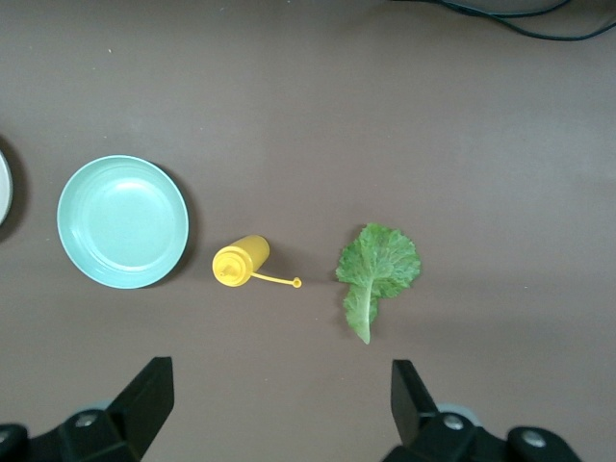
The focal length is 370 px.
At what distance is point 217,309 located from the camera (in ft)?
1.919

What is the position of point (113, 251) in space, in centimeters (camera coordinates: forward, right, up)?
(57.3, -30.5, -2.9)

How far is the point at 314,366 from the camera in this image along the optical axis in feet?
1.934

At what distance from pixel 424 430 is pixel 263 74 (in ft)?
1.756

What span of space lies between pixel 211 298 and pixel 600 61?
0.668 m

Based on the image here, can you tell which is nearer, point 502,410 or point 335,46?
point 335,46

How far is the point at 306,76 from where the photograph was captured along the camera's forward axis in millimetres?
541

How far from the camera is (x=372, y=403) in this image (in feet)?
1.945

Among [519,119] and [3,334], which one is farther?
[3,334]

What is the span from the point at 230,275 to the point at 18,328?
17.26 inches

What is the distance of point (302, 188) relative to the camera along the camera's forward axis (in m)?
0.560

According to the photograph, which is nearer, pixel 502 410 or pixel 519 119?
pixel 519 119

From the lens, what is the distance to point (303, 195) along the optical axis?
1.841ft

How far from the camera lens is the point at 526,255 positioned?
0.559 metres

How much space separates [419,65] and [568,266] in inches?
14.72

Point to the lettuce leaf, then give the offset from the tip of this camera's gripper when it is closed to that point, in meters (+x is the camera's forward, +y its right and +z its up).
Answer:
(376, 269), offset (0.383, 0.108, 0.005)

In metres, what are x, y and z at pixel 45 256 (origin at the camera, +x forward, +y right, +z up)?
(0.586, -0.420, -0.038)

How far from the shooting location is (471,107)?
53.8cm
